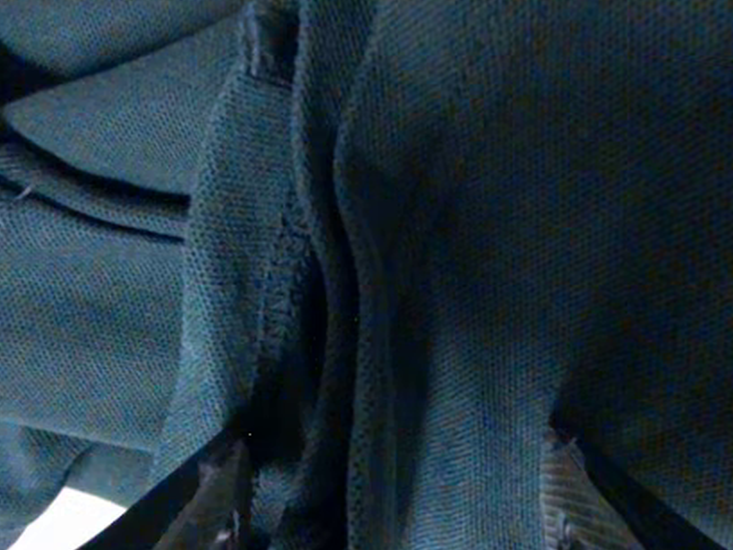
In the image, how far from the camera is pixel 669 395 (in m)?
0.094

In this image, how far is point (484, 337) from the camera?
98 millimetres

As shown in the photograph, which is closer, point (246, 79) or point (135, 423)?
point (246, 79)

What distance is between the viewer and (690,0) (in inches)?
2.99

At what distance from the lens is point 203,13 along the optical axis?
93 millimetres

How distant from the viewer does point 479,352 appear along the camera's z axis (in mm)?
98

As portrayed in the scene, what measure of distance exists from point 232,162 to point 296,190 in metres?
0.011

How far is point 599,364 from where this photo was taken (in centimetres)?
9.5

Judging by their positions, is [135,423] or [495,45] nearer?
[495,45]

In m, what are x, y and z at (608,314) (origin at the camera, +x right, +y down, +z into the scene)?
(0.039, 0.006, 0.092)

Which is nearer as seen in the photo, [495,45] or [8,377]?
[495,45]

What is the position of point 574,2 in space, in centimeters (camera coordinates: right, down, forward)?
(2.9, -3.8, 7.9)

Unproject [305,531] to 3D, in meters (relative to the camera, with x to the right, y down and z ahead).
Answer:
(-0.010, 0.042, 0.097)

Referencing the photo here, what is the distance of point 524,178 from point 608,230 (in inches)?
0.61

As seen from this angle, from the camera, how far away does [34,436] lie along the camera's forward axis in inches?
5.09

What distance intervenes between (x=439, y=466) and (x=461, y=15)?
0.075m

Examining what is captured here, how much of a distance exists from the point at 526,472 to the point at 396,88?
2.65 inches

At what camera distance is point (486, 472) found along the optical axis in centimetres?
10.2

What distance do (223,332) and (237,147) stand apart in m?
0.028

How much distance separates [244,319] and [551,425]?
0.054 meters

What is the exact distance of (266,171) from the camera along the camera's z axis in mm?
88
